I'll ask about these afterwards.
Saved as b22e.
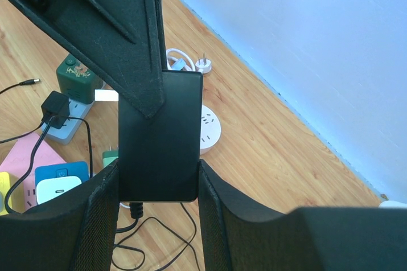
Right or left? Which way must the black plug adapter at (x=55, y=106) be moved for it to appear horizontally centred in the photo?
right
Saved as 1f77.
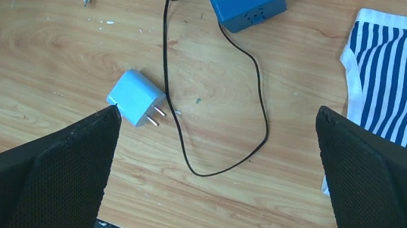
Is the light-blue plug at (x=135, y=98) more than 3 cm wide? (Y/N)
Y
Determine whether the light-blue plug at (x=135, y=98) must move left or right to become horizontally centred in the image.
right
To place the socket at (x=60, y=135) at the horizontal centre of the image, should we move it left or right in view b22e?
right
